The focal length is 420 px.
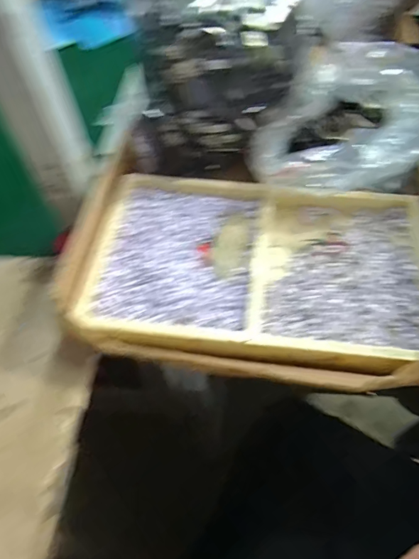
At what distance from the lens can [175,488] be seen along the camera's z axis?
3.062 feet

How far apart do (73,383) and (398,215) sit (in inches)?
14.20

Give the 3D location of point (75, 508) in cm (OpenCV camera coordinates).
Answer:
(-27.1, 46.8, 88.0)

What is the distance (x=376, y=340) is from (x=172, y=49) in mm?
323

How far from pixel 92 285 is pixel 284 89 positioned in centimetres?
28.2

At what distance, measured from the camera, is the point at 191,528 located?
0.899 meters

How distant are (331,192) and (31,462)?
0.376 meters

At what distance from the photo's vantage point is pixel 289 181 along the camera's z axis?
451 mm

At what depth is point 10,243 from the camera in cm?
68.4

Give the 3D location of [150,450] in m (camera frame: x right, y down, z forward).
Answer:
(-0.130, 0.383, 0.952)

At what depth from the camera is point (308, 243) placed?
17.42 inches

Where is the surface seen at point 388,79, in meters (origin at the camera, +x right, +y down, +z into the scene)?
(0.212, -0.237, 0.492)

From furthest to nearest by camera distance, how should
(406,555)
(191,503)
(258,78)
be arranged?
(191,503) → (258,78) → (406,555)

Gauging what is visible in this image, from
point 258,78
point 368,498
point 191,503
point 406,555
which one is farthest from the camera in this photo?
point 191,503

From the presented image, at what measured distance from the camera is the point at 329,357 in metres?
0.352

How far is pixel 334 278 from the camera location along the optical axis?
1.335ft

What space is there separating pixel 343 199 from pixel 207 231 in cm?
15.1

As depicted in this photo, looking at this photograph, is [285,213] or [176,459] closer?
[285,213]

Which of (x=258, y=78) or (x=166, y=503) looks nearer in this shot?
(x=258, y=78)

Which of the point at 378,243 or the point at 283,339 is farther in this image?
the point at 378,243

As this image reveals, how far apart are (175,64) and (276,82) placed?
0.103 meters

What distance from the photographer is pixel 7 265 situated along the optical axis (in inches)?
18.45

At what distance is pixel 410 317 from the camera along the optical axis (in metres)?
0.376
